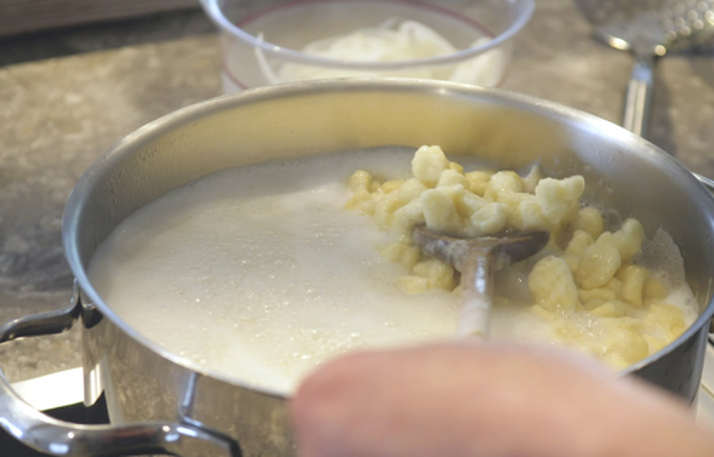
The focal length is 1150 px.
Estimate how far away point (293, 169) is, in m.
0.45
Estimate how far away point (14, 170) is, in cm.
55.1
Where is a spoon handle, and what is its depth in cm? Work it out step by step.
Location: (639, 96)
Edges: (634, 132), (644, 56)
Apparent span = √((644 − 634)² + (132 − 56)²) = 77 px
Physical span ≈ 4.0 cm
Distance = focal length × physical span / apparent span = 1150 × 4.0 / 77 = 59.7 cm
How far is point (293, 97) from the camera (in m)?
0.43
